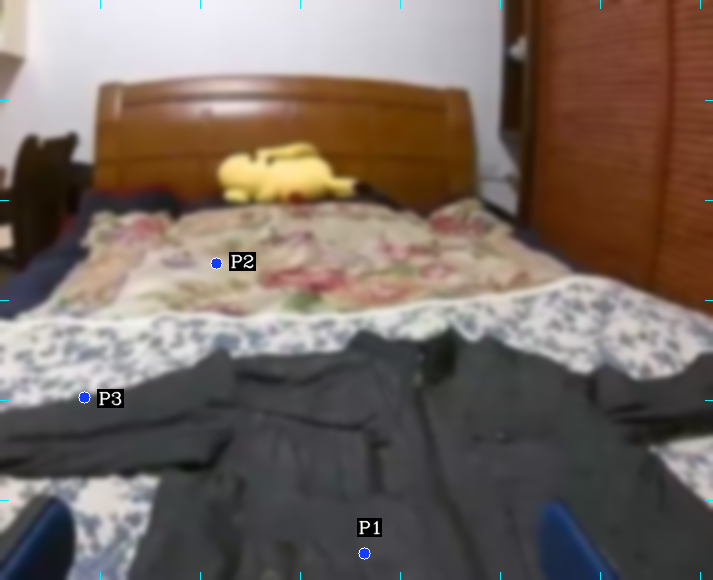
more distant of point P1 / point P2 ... point P2
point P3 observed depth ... 0.59 m
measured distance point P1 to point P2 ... 1.00 m
